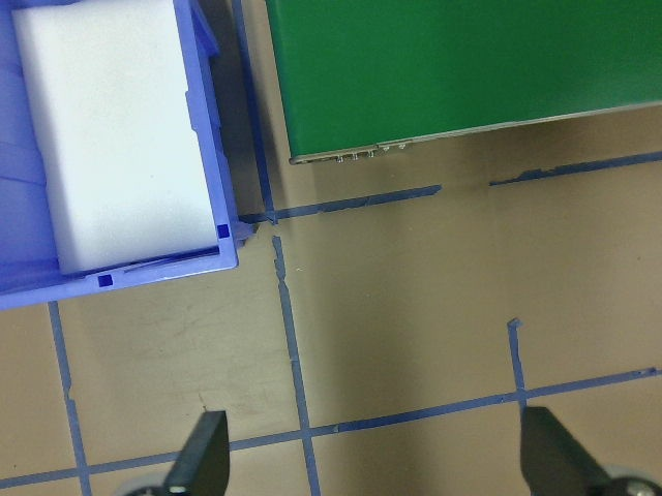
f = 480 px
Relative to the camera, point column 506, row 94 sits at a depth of 43.4 centimeters.
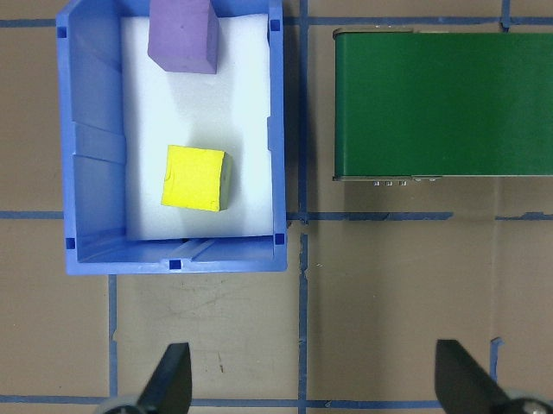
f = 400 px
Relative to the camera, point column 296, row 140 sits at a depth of 48.7 centimeters.
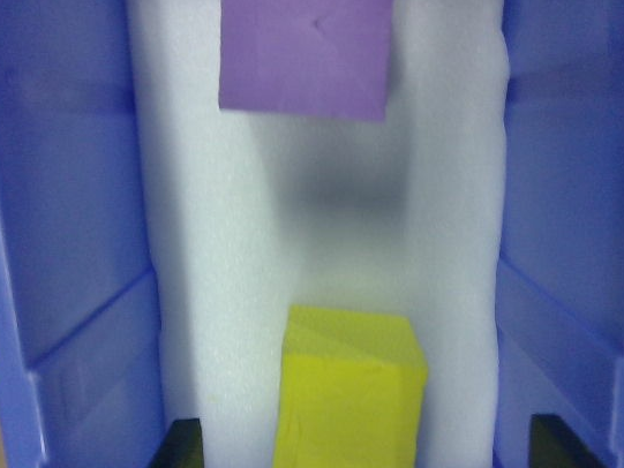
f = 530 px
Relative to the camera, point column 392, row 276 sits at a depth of 26.9 centimeters.
